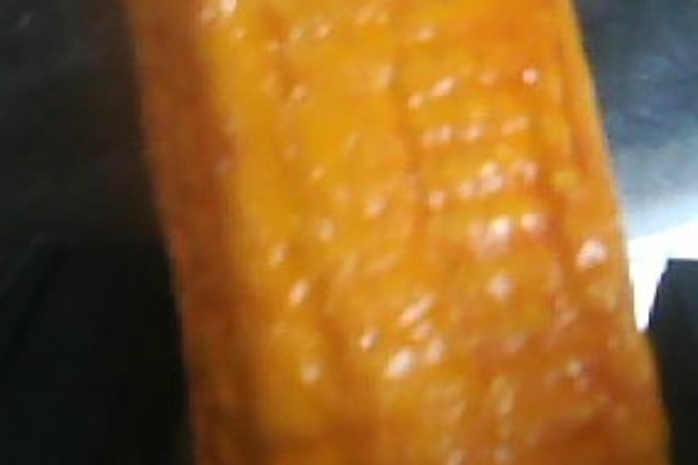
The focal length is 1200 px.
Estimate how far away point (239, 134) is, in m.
0.095
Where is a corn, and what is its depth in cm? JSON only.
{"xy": [428, 399], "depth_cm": 8.9}
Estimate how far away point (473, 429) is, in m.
0.089
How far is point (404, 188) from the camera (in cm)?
9.4
